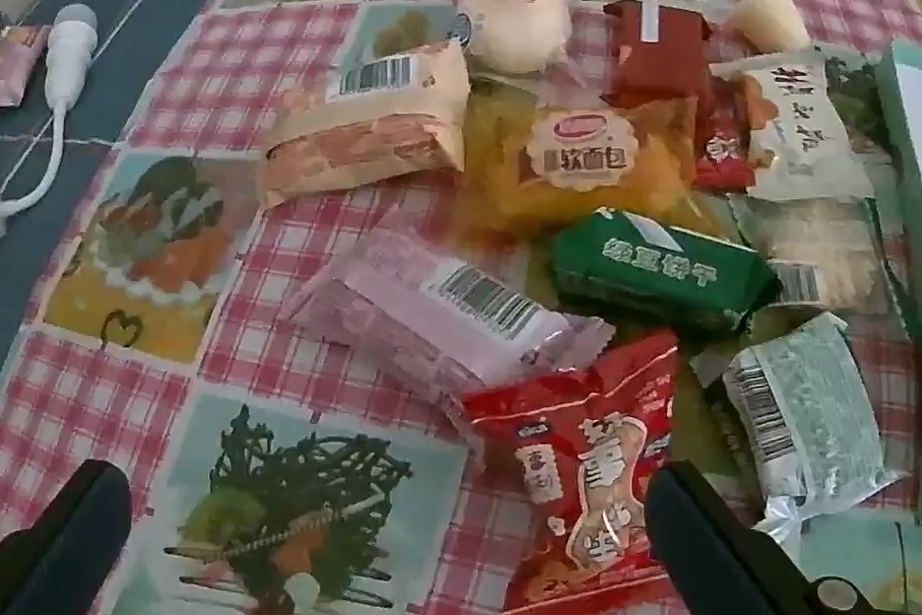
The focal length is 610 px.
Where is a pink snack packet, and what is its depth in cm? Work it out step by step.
Position in the image: (439, 323)
Endpoints: (415, 392), (472, 265)
Size in the image = √((472 − 415)² + (392 − 265)²) = 139 px
Real size ≈ 4.8 cm
Depth = focal length × real size / size in the image = 610 × 4.8 / 139 = 21.1 cm
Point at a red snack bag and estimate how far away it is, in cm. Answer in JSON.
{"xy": [587, 435], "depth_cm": 16.6}
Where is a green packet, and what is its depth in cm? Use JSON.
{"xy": [686, 279], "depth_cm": 18.0}
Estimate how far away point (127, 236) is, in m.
0.31
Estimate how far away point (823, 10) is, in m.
0.26
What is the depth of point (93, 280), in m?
0.30
